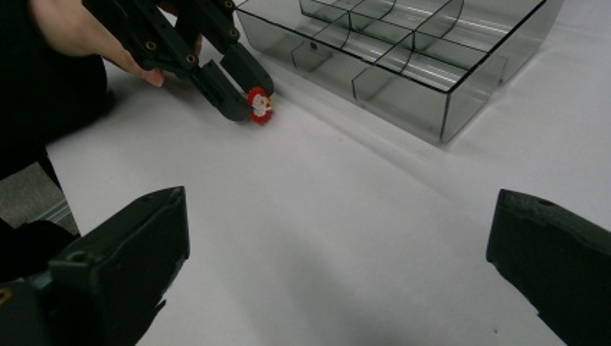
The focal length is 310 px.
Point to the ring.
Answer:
(260,105)

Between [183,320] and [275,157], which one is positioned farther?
[275,157]

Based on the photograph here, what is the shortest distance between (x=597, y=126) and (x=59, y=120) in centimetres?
37.5

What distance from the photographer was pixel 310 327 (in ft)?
0.460

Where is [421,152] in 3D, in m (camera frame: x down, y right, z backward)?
(-0.012, 0.067, -0.180)

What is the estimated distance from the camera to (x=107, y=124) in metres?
0.275

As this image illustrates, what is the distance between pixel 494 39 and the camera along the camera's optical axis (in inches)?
8.56

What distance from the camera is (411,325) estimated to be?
131 mm

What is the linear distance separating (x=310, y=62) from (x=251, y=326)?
166mm

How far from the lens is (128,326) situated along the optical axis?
0.061m

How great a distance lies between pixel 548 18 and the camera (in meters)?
0.180

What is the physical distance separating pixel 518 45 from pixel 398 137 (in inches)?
3.12

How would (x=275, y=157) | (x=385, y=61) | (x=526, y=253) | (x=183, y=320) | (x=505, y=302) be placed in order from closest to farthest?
1. (x=526, y=253)
2. (x=505, y=302)
3. (x=183, y=320)
4. (x=275, y=157)
5. (x=385, y=61)

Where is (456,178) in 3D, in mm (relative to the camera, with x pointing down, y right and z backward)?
(3, 80, -165)

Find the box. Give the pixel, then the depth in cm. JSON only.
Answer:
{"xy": [469, 87], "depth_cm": 15.2}

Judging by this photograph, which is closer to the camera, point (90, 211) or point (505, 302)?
point (505, 302)

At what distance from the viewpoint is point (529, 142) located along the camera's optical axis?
168mm

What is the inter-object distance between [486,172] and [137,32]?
211 mm

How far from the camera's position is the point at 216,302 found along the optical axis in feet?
0.517
